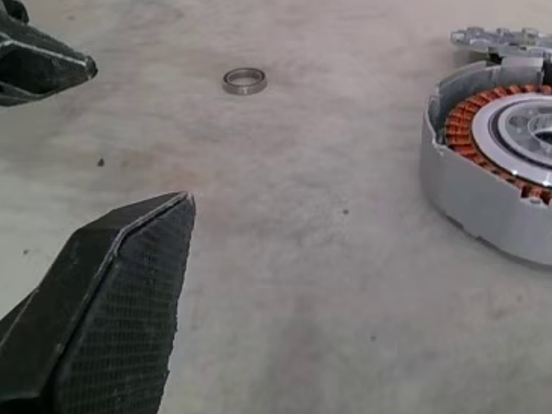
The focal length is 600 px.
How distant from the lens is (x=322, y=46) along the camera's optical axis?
0.979 feet

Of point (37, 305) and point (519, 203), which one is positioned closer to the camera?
point (37, 305)

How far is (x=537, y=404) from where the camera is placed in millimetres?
139

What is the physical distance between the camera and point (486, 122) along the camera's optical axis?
195mm

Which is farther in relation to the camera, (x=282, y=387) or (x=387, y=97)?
(x=387, y=97)

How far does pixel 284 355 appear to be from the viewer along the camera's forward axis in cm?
15.7

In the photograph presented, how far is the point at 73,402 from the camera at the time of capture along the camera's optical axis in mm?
65

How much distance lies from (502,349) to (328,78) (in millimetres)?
159

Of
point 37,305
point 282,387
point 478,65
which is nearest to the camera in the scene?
point 37,305

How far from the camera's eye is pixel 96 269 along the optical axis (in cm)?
7.2

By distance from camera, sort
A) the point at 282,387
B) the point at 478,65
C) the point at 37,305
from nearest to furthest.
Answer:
the point at 37,305
the point at 282,387
the point at 478,65

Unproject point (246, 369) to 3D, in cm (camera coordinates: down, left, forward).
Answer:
(4.1, 0.7, 15.6)

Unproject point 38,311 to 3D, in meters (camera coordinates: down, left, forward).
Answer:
(0.011, 0.025, 0.068)

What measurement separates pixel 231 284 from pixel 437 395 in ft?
0.215

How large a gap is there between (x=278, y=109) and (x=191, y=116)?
36 millimetres

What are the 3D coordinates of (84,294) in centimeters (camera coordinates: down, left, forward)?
(1.0, 2.1, 6.9)

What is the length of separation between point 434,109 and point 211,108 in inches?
3.83

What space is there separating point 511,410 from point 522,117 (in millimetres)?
101

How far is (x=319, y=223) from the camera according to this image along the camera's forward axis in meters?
0.193

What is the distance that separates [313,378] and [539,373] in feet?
0.184

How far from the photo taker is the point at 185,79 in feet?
0.910

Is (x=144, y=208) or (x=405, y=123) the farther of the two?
(x=405, y=123)

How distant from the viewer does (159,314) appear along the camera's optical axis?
0.290 ft
